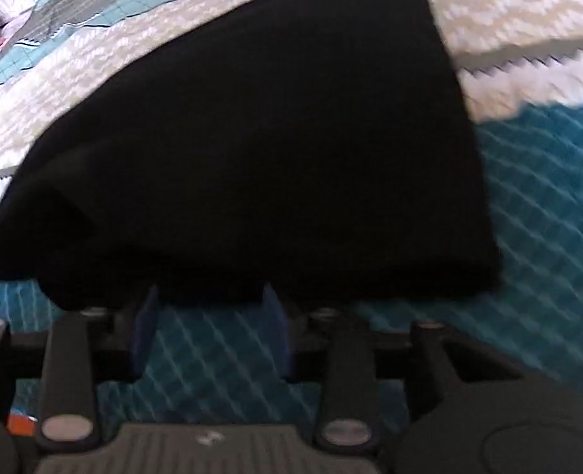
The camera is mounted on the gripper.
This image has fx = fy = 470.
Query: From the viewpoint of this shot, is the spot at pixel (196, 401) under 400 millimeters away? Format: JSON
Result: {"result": true}
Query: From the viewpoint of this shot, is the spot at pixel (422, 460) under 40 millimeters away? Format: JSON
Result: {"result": false}
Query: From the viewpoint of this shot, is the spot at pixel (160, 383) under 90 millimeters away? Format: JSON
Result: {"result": false}
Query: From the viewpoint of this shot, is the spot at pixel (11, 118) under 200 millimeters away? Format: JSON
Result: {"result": false}
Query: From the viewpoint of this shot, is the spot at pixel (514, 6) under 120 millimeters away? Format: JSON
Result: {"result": false}
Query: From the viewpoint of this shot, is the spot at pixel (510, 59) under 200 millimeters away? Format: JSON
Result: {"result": false}
